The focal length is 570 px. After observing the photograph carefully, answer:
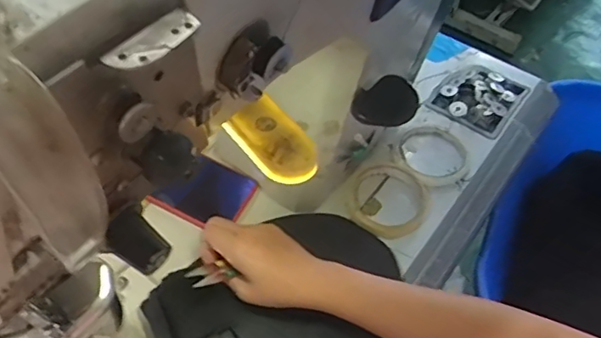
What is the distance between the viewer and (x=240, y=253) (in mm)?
516

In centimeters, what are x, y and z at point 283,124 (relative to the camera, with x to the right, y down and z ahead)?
(-1.0, -2.6, 33.7)

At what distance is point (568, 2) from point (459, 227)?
1.717 m

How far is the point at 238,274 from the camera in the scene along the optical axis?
52.9cm

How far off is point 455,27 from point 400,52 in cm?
135.6

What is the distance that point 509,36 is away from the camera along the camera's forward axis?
1941 mm

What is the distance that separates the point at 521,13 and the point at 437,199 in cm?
157.4

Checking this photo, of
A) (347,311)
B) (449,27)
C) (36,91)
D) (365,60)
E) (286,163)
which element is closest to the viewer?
(36,91)

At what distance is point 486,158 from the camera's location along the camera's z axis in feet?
2.246

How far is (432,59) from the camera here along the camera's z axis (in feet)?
2.650

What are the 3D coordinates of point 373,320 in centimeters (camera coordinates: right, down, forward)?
(6.6, 13.6, 51.6)

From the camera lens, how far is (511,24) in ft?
6.573

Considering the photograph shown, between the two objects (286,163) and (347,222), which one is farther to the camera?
(347,222)

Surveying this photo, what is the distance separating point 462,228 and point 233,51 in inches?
18.15

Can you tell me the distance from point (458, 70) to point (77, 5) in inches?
26.87

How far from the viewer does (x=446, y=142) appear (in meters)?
0.713

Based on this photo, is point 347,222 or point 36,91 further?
point 347,222

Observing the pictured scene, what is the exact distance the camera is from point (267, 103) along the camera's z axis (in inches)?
13.69

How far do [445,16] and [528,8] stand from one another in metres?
0.292

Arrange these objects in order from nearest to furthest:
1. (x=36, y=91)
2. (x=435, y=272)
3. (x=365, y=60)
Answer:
(x=36, y=91) → (x=365, y=60) → (x=435, y=272)

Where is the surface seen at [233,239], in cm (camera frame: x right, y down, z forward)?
(-6.1, 6.5, 52.6)

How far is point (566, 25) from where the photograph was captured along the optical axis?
81.25 inches

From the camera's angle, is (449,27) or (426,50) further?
(449,27)
